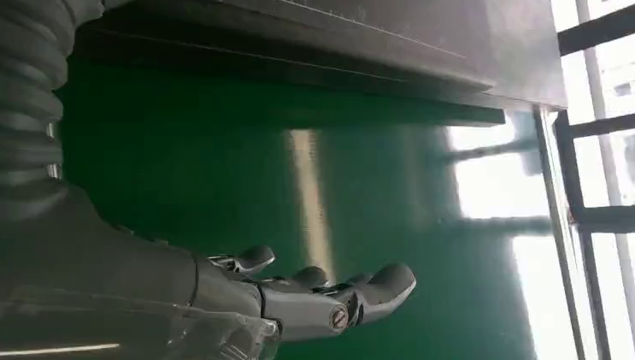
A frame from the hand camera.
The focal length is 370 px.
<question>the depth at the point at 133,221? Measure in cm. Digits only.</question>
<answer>22.1</answer>
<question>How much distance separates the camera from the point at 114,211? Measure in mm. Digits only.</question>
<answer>215</answer>
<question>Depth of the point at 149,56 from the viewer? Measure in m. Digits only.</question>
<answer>0.214</answer>
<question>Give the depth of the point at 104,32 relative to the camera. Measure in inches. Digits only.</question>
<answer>7.1</answer>
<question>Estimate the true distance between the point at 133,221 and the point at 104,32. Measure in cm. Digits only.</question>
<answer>10.6</answer>
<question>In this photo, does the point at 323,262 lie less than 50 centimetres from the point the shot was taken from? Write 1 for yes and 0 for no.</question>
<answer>1</answer>
